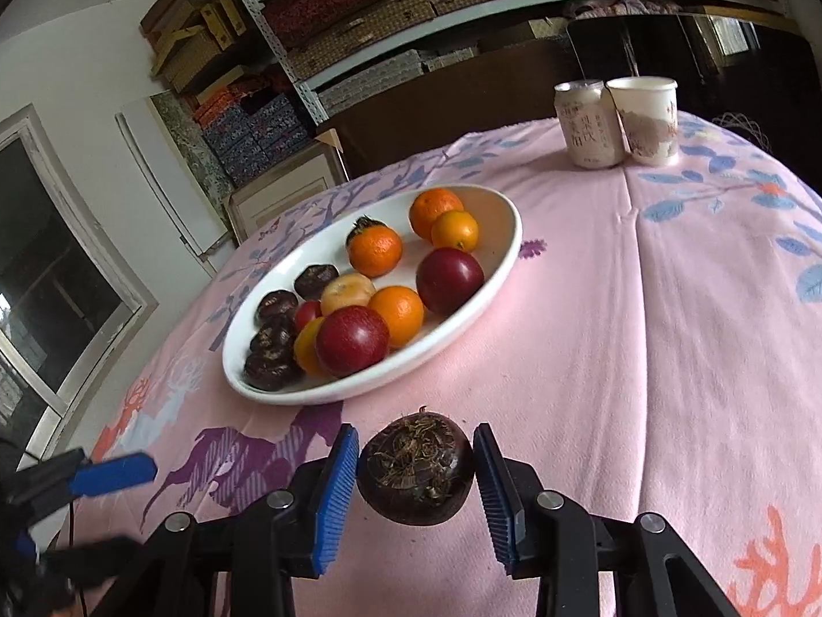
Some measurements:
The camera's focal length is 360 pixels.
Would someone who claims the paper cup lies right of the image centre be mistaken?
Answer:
No
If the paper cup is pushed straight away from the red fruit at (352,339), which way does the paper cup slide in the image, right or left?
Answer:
Right
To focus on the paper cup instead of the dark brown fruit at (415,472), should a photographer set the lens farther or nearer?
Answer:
Farther
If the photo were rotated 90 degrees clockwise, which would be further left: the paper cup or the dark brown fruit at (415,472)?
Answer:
The dark brown fruit
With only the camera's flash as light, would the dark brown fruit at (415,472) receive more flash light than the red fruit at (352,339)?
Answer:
Yes
